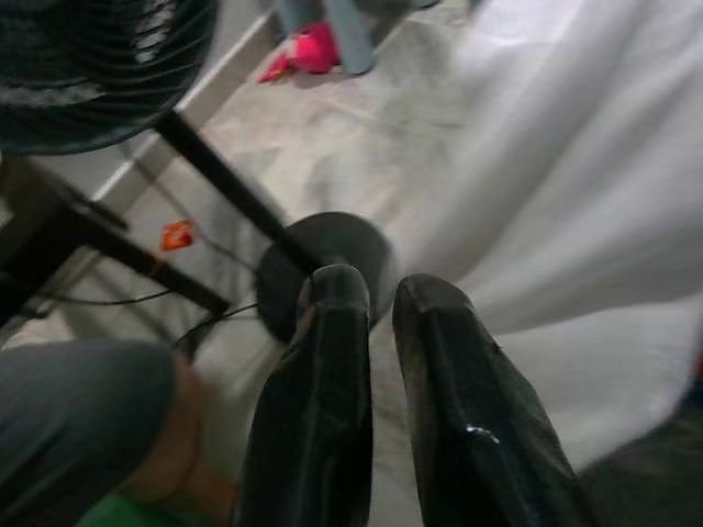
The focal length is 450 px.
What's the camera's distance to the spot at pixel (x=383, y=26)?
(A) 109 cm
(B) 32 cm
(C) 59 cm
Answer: A
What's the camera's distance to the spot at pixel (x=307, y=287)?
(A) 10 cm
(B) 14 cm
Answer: A
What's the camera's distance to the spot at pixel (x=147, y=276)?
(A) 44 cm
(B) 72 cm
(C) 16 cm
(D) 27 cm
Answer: B
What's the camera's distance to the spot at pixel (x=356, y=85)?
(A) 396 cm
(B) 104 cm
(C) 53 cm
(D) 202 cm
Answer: B
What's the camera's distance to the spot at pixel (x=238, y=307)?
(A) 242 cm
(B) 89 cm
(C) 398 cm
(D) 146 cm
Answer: B
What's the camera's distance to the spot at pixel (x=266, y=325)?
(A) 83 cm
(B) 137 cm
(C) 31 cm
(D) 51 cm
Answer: A
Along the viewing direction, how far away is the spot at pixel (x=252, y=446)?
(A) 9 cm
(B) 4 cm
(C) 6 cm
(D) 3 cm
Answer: C
